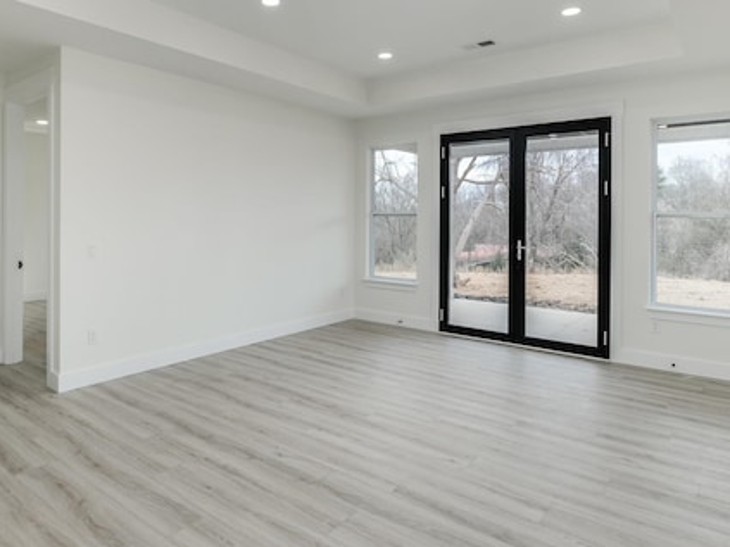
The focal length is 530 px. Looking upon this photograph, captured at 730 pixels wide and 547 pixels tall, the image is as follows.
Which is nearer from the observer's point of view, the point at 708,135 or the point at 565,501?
the point at 565,501

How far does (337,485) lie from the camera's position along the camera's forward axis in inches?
111

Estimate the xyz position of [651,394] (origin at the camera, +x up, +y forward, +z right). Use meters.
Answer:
(-0.97, 4.41, 2.31)

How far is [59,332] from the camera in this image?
13.7 ft

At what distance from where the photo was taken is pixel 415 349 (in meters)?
5.80

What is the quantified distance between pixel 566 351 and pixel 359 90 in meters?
3.74

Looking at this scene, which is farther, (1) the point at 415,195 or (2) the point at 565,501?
(1) the point at 415,195

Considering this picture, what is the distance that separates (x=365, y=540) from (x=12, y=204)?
15.1 feet

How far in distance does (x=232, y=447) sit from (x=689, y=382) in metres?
3.95

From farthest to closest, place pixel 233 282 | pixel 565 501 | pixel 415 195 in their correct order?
1. pixel 415 195
2. pixel 233 282
3. pixel 565 501

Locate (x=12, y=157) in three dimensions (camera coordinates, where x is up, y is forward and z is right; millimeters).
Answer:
(1099, 4840, -3343)

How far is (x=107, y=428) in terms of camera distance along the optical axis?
347cm

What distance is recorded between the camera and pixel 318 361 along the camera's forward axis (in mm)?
5236

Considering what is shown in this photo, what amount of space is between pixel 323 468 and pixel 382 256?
4542 millimetres

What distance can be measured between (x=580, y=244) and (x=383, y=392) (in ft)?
9.07

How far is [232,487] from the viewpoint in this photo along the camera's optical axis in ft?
9.11

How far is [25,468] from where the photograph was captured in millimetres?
2904

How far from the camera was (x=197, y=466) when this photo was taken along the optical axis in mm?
2991

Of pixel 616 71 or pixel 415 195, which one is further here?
pixel 415 195

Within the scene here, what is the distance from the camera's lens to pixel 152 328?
4879 mm

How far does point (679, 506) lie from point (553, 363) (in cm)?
262

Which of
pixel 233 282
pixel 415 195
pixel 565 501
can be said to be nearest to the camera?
pixel 565 501

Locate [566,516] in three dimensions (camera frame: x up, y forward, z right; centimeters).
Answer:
(-115, 258, 95)
